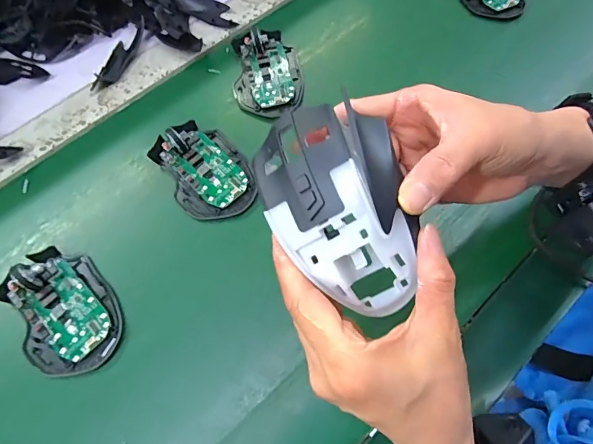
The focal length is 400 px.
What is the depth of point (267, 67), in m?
0.433
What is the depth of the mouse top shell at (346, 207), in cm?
21.0
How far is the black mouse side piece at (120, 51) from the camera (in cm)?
46.6
